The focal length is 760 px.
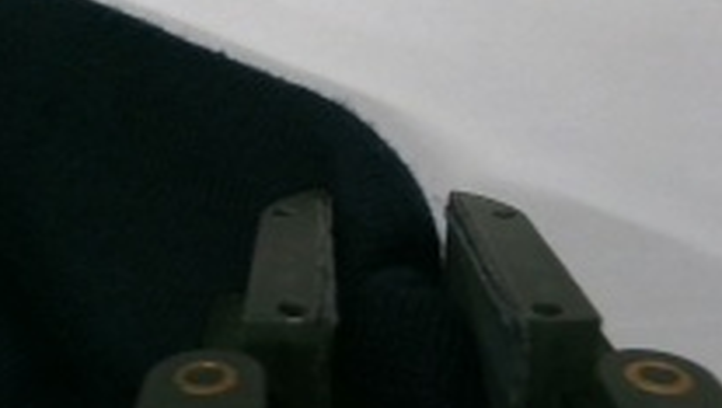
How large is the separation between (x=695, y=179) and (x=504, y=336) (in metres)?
0.065

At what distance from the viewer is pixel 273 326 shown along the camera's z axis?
0.075 meters

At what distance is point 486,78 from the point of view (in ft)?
0.446

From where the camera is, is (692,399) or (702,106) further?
(702,106)

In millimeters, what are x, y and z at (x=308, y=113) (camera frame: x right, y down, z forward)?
(-9, -15, 121)

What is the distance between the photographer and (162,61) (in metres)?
0.135

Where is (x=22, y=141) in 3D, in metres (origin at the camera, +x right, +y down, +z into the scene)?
(-0.066, -0.012, 0.144)

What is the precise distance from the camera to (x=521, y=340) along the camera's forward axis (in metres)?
0.075

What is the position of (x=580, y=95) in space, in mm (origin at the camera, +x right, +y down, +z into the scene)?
(38, -19, 132)

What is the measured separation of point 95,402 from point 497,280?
72mm

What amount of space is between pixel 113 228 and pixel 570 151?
80 millimetres

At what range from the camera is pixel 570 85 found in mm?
133

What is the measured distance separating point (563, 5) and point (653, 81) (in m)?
0.021

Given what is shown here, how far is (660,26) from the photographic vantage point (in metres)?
0.131

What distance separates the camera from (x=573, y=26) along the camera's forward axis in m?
0.134

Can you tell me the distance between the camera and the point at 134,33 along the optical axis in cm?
13.9

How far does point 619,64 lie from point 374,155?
0.160 feet

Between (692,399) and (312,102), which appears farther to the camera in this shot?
(312,102)

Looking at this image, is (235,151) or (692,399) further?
(235,151)

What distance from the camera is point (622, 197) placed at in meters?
0.128

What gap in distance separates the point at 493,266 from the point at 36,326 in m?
0.085
